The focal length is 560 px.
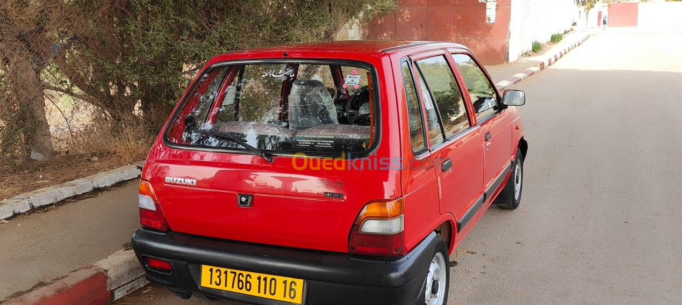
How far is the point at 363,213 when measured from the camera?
2494 millimetres

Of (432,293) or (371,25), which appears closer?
(432,293)

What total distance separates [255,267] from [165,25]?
3802 mm

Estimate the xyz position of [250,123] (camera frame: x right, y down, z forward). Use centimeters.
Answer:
(-48, -15, 305)

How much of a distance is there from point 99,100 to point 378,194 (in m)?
4.59

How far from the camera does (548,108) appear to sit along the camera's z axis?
33.4 feet

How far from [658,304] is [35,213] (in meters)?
4.55

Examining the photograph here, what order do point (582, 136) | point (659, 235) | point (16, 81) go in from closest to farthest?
point (659, 235) < point (16, 81) < point (582, 136)

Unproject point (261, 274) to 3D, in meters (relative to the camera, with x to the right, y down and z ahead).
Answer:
(-0.37, 0.57, 2.64)

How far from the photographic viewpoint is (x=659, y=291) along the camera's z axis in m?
3.36

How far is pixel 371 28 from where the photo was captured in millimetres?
17147

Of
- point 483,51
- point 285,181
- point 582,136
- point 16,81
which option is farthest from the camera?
point 483,51

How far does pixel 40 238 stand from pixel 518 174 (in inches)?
151

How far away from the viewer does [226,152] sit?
109 inches

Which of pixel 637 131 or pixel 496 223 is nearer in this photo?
pixel 496 223

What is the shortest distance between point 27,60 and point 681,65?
1766 cm

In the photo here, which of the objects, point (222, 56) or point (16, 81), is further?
point (16, 81)

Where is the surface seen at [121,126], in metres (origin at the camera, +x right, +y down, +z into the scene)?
(-2.38, -0.28, 6.28)

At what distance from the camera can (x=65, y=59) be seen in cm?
572

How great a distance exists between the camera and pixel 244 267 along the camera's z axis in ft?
8.71

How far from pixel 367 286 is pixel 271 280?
465mm

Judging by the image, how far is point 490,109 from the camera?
4.08m

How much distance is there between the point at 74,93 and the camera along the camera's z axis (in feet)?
19.5
